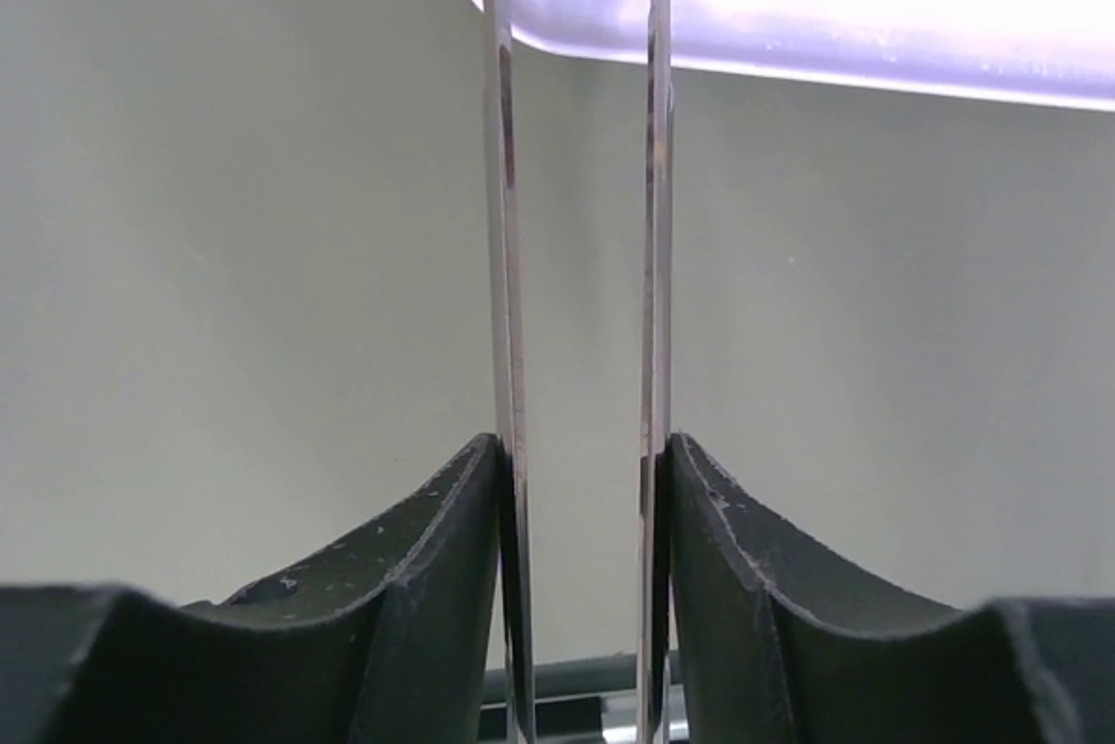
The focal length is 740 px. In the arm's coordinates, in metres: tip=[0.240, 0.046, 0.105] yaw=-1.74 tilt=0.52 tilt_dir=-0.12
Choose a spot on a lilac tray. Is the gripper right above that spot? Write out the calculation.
Lilac tray: at (848, 21)
Going straight down, the gripper lands at: (595, 307)
Gap right in the image: about 0.069 m
Gap up in the image: about 0.085 m
Image right, in the arm's axes = (cos(yaw), sin(yaw)) = (cos(-1.74), sin(-1.74)) = (-0.168, -0.986)
Image up, in the arm's axes = (-sin(yaw), cos(yaw)) = (0.986, -0.168)
Move = gap right * image right + gap up * image up = 0.069 * (-0.168, -0.986) + 0.085 * (0.986, -0.168) = (0.072, -0.082) m
Goal = tip + move = (0.240, 0.046) + (0.072, -0.082) = (0.312, -0.036) m
Length of the move = sqrt(0.072^2 + (-0.082)^2) = 0.109 m
Lined up (within 0.02 m)? 0.109 >= 0.02, so no
